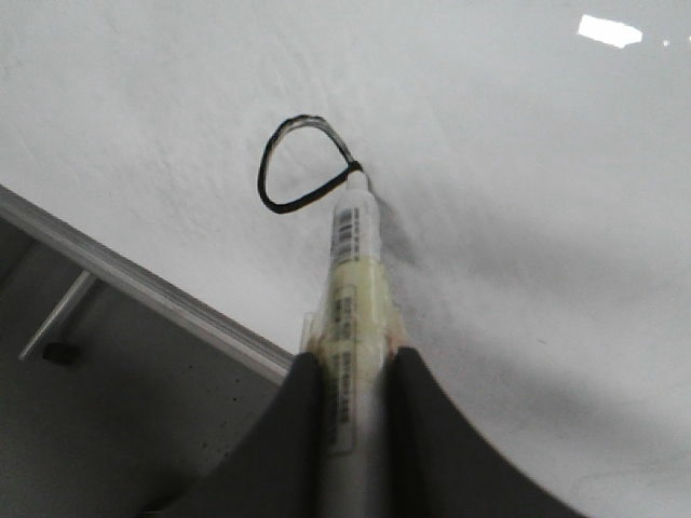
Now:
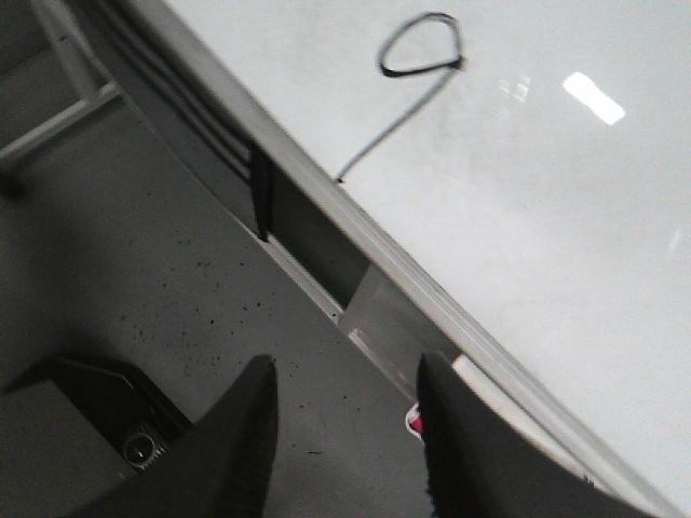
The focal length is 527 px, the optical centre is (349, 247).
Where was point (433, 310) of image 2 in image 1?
hidden
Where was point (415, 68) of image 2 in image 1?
[306, 193]
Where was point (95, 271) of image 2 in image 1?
[166, 405]
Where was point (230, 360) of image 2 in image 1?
hidden
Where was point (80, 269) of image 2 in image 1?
[152, 408]
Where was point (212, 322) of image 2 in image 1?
hidden
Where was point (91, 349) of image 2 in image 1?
[187, 486]
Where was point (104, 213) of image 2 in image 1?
[156, 344]
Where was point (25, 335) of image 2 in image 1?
[123, 493]
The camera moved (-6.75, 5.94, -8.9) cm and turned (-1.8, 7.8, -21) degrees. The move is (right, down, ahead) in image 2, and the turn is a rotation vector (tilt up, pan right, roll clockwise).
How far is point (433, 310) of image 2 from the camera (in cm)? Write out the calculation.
Same point in image 1: hidden, so can't triangulate
Depth by eye ≈ 31.3 cm
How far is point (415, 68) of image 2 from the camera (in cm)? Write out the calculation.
Same point in image 1: (306, 193)
Lens distortion: small
With the camera's turn undone = (306, 193) rotated by (1.8, -7.8, 21) degrees = (260, 150)
Parallax in x = 260 − 415 = -155 px
Pixels from centre = 260 − 349 = -89 px
Depth = (focal length × move right − pixels from centre × move ahead) / parallax = (527 × (-6.75) − (-89) × (-8.9)) / (-155) = (-3557.25 − 792.1) / (-155) = -4349.35 / (-155) = 28.1 cm
